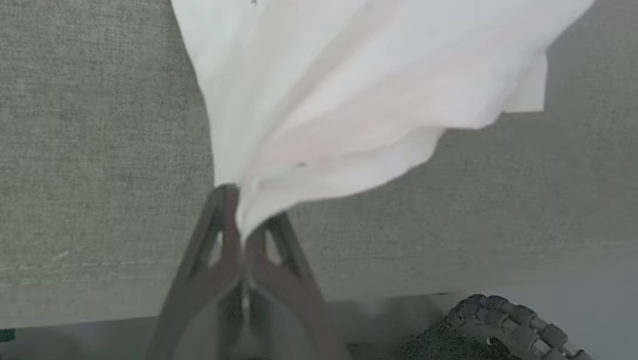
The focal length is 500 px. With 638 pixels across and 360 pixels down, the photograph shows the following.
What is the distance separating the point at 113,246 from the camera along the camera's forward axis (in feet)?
0.53

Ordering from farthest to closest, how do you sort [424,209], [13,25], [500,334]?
[500,334], [424,209], [13,25]

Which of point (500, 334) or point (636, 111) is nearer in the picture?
point (636, 111)

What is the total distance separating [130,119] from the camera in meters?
0.15

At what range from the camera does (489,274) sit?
25.5 centimetres

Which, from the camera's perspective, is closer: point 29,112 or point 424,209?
point 29,112

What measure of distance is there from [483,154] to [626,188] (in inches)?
4.00

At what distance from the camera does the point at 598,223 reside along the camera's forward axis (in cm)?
27.1

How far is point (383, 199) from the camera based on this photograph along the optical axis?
204 millimetres

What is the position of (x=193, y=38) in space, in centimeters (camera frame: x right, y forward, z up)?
(-3.7, 14.5, 4.2)

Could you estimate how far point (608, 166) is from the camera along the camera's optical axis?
26.0 cm

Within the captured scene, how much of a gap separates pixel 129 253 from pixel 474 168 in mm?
143

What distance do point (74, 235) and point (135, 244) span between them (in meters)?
0.02

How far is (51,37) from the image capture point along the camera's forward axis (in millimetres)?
138

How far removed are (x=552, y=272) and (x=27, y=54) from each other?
25.8 centimetres

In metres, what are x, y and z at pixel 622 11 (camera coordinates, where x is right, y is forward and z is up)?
(0.141, 0.244, 0.079)

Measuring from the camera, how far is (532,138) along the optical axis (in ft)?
0.76

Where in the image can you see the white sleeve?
(358, 46)
